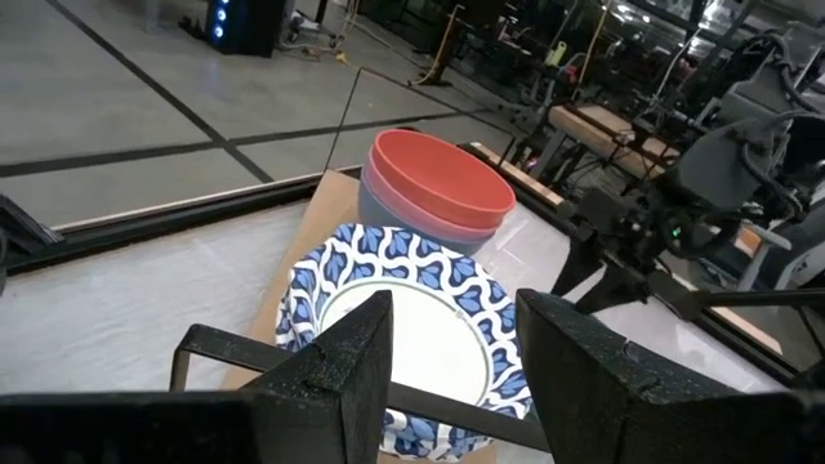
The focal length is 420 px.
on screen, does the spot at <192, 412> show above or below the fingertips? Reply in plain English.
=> In the shot, the spot at <192, 412> is below the fingertips.
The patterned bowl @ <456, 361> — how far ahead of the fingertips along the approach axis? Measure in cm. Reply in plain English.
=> In the pointing direction, the distance still to close between the jaws and the patterned bowl @ <456, 361> is 17.0 cm.
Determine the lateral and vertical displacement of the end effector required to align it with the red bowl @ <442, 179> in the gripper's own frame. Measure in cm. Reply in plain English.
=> The alignment correction needed for the red bowl @ <442, 179> in the gripper's own frame is 1.7 cm to the right and 4.3 cm down.
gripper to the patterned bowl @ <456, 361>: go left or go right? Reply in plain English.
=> Measured against the claw, the patterned bowl @ <456, 361> lies right.
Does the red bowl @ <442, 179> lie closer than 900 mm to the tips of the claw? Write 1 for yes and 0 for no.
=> 1
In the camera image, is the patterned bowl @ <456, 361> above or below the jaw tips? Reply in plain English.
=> In the camera image, the patterned bowl @ <456, 361> is below the jaw tips.
